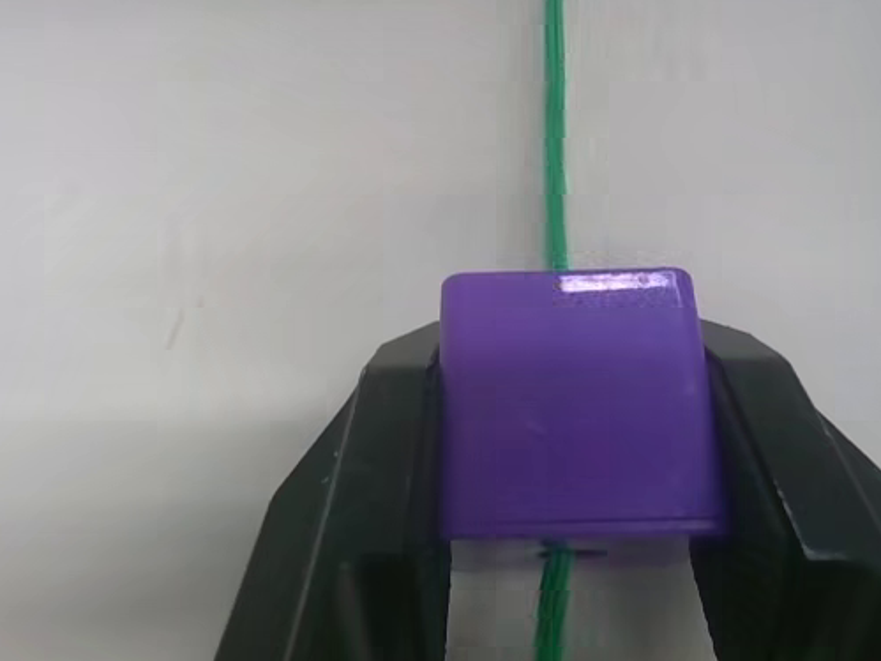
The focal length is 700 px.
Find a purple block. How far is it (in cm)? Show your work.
Location: (578, 398)
Edge pixels: (576, 271), (583, 540)
Apparent span = √((583 − 576)² + (540 − 271)²) = 269 px
Actual span ≈ 2.8 cm
Depth = focal length × actual span ÷ apparent span = 700 × 2.8 ÷ 269 = 7.3 cm
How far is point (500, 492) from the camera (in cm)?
7.0
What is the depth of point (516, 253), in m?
0.110
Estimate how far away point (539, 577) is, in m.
0.087
